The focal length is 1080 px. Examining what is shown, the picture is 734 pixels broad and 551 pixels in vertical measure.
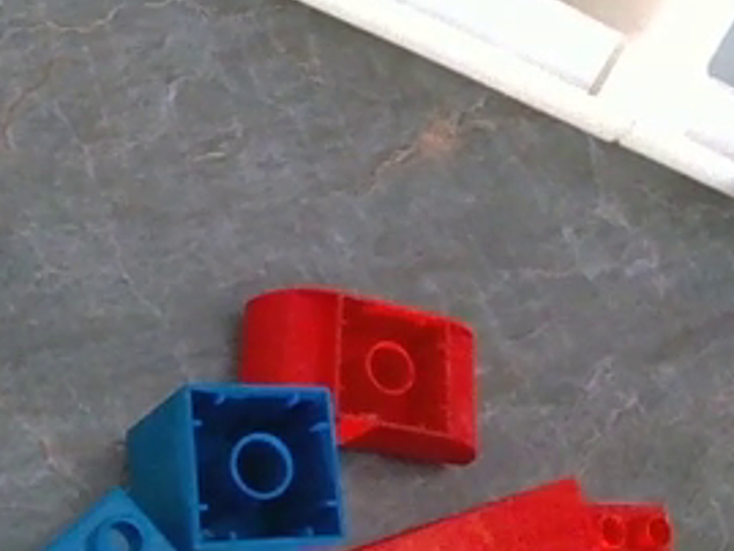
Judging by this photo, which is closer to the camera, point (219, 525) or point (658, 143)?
point (219, 525)

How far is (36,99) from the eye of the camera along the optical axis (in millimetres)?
260

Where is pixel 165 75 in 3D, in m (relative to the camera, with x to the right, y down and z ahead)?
(-0.052, -0.052, 0.281)

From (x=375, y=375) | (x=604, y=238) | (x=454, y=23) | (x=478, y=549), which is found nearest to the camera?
(x=478, y=549)

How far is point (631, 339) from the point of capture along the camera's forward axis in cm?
32.9

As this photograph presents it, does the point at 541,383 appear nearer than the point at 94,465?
No

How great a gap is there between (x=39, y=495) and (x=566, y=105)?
17.8 cm

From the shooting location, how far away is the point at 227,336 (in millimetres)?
262

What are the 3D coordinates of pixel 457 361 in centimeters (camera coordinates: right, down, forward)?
(2.2, 2.1, 26.7)

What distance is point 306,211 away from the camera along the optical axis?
28.7cm

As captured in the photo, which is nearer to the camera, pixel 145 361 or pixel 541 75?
pixel 145 361

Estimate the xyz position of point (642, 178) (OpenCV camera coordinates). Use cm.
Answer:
(9.2, -3.2, 35.8)

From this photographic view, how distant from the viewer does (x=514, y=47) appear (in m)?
0.30

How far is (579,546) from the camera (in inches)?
9.91

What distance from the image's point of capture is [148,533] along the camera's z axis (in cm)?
19.2

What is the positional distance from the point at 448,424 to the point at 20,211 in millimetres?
112

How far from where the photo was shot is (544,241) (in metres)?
0.33

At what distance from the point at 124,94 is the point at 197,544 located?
0.413ft

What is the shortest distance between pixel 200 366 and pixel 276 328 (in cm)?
2.1

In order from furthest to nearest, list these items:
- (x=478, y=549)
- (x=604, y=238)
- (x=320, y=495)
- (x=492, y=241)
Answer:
(x=604, y=238), (x=492, y=241), (x=478, y=549), (x=320, y=495)

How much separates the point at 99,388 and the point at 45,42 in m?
0.09

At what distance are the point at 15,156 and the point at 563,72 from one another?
150mm

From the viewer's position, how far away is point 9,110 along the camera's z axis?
0.26 m
